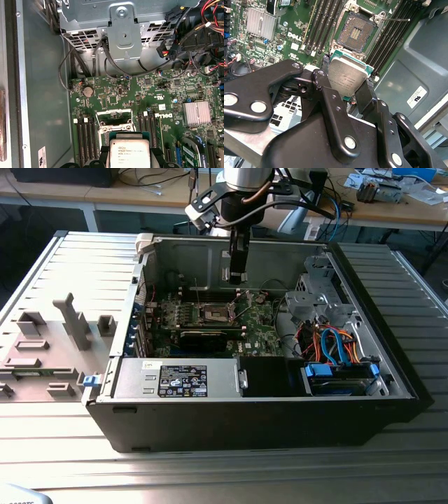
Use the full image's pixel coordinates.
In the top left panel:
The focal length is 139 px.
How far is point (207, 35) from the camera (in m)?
0.205
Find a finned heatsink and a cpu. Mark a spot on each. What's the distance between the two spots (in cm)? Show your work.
Finned heatsink: pixel (197, 113), depth ≈ 26.3 cm
Cpu: pixel (129, 153), depth ≈ 14.6 cm
Difference in the image plane ≈ 14.7 cm
Depth difference = 26.3 - 14.6 = 11.7 cm
Distance = √(difference in the image plane² + depth difference²) = √(14.7² + 11.7²) = 18.8 cm
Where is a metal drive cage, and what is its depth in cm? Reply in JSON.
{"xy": [121, 24], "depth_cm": 20.6}
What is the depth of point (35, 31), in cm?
18.3
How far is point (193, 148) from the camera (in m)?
0.213
